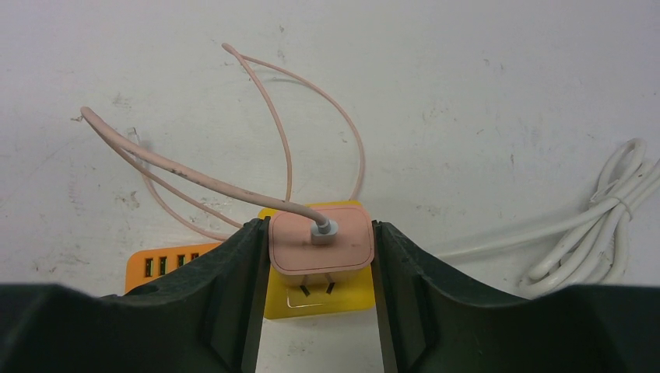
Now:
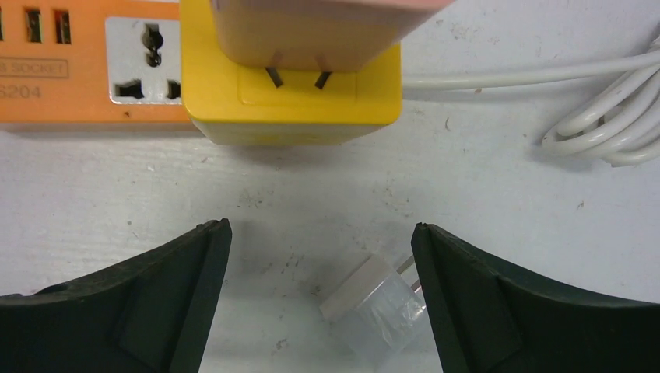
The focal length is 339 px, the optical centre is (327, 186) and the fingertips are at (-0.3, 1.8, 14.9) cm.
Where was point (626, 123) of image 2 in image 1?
[573, 267]
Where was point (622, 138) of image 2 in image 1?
[573, 279]
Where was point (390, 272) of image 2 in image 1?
out of view
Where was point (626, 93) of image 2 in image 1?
[570, 243]
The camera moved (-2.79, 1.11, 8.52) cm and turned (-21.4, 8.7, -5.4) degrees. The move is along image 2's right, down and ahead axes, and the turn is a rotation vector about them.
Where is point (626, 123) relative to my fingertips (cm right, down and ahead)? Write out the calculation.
Match in image 1: (573, 267)
Lens distortion: small
With the camera's turn undone = (573, 267) rotated by (21.4, -8.7, 5.4) degrees = (494, 155)
Shift in x = 494 − 626 = -132 px
Pixels from centre = 494 − 327 = 167 px
Depth = (focal length × move right − pixels from centre × move ahead) ÷ shift = (339 × (-2.79) − 167 × 8.52) ÷ (-132) = (-945.81 − 1422.84) ÷ (-132) = -2368.65 ÷ (-132) = 17.9 cm
Right of the camera ≈ 16.0 cm
Down from the camera ≈ -3.4 cm
From the fingertips = (right, down, depth) − fingertips = (16.0, -3.4, 17.9) − (-0.3, 1.8, 14.9) = (16.3, -5.2, 3.0) cm
Between the fingers? no
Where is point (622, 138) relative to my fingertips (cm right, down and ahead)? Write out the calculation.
Match in image 1: (573, 279)
Lens distortion: small
With the camera's turn undone = (573, 279) rotated by (21.4, -8.7, 5.4) degrees = (491, 165)
Shift in x = 491 − 622 = -131 px
Pixels from centre = 491 − 327 = 164 px
Depth = (focal length × move right − pixels from centre × move ahead) ÷ shift = (339 × (-2.79) − 164 × 8.52) ÷ (-131) = (-945.81 − 1397.28) ÷ (-131) = -2343.09 ÷ (-131) = 17.9 cm
Right of the camera ≈ 15.8 cm
Down from the camera ≈ -2.5 cm
From the fingertips = (right, down, depth) − fingertips = (15.8, -2.5, 17.9) − (-0.3, 1.8, 14.9) = (16.1, -4.3, 3.0) cm
Between the fingers? no
